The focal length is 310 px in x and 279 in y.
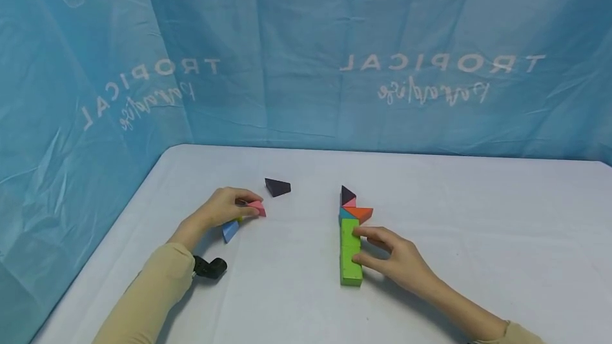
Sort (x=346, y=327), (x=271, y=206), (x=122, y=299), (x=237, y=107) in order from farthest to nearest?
(x=237, y=107), (x=271, y=206), (x=346, y=327), (x=122, y=299)

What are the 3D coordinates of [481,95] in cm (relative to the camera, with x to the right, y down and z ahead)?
(35.5, -17.5, 66.0)

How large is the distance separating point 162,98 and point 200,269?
1.403 feet

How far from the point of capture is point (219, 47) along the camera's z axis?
1.991 ft

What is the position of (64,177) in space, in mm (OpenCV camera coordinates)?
(-358, 10, 436)

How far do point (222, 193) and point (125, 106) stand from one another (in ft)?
0.939

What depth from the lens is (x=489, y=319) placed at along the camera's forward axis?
16.07 inches

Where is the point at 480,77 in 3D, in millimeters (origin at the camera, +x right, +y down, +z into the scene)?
(343, -208, 639)

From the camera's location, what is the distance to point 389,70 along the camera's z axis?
0.661 meters

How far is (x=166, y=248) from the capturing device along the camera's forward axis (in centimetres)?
45.0

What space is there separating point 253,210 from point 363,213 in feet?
0.658

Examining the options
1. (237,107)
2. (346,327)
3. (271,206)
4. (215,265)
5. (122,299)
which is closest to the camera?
(122,299)

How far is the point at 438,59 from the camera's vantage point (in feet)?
2.093

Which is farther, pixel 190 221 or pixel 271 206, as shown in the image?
pixel 271 206

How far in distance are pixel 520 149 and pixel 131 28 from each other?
0.880m

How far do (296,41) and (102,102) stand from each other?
0.382 metres

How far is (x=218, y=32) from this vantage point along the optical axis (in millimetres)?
586

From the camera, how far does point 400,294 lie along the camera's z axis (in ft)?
1.639

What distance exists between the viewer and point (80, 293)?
0.484 m

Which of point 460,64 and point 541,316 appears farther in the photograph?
point 460,64

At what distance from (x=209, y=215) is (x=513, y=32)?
2.102 ft

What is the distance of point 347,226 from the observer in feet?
1.835

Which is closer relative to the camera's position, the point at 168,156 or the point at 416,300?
the point at 416,300
